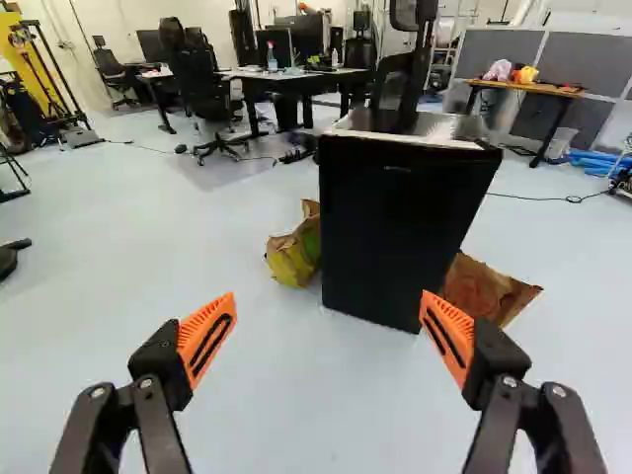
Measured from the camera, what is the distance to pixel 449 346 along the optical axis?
0.137 meters

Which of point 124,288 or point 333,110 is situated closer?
point 124,288

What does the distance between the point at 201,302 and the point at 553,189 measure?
294.4cm

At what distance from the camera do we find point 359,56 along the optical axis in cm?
251.8

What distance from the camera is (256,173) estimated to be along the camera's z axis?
245.1 cm

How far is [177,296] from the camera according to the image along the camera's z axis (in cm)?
123.6

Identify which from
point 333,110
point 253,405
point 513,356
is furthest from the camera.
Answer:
point 333,110

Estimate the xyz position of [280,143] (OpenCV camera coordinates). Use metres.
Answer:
(-0.607, -1.390, 3.173)

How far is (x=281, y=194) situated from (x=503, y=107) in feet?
9.519

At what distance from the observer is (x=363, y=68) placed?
2578 mm

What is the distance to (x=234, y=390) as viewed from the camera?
0.895 m

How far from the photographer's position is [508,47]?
2.459 meters

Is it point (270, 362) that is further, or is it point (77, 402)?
point (270, 362)

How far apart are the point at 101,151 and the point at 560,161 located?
5.646m

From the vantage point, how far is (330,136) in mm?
667

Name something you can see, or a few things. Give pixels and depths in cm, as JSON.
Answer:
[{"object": "brown bag", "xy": [485, 292], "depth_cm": 98.3}, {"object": "yellow bag", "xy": [294, 261], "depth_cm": 121.8}, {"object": "black fridge", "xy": [401, 226], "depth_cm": 73.9}]

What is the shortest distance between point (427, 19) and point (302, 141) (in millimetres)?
2470

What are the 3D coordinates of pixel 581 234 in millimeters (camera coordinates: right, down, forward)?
(1766, -85, 1588)
